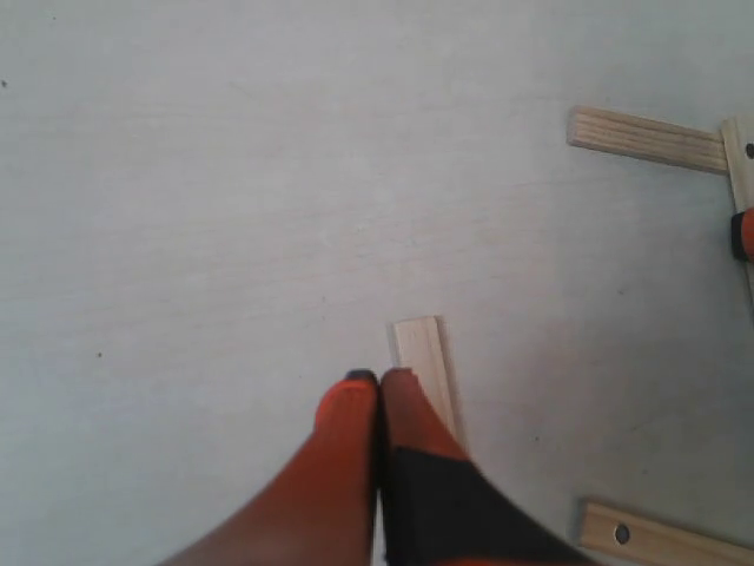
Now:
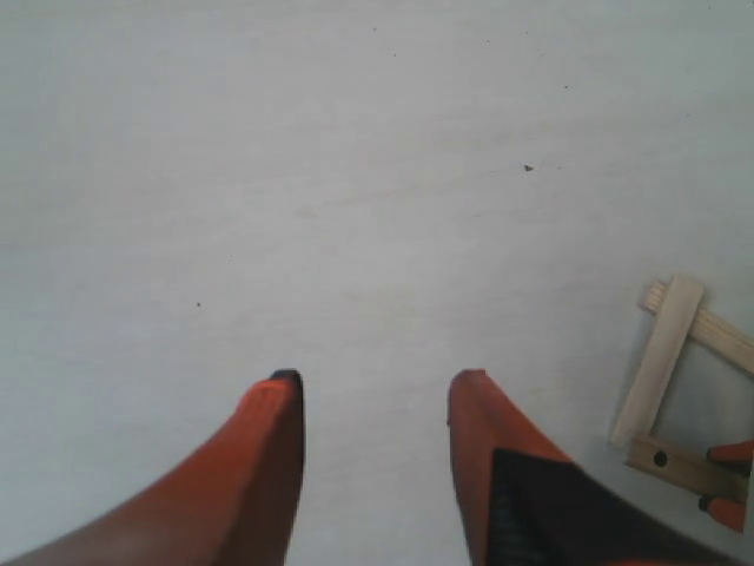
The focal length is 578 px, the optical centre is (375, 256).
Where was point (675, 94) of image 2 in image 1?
out of view
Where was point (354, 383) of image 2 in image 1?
[246, 211]
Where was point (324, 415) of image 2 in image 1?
[204, 250]
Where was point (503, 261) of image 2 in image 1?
[447, 67]
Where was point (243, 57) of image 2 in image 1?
out of view
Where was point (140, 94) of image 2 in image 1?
out of view
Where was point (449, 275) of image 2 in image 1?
[378, 80]
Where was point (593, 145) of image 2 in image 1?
out of view
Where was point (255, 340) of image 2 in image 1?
[102, 146]
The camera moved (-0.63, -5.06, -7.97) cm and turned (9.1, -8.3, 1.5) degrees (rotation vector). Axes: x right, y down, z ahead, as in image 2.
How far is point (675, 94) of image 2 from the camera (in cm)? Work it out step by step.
In image 1: out of view, so can't triangulate
Estimated depth ≈ 42.8 cm
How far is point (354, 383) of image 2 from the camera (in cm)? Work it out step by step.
In image 1: (246, 211)
Lens distortion: small
Without the rotation = (246, 211) rotated by (-9.1, 8.3, -1.5) degrees = (332, 305)
Parallax in y = 305 - 383 = -78 px
Pixels from centre = 305 - 256 = 49 px
Depth = (focal length * move down - pixels from centre * move ahead) / parallax = (578 * (-5.06) - 49 * (-7.97)) / (-78) = (-2924.68 - (-390.53)) / (-78) = -2534.15 / (-78) = 32.5 cm
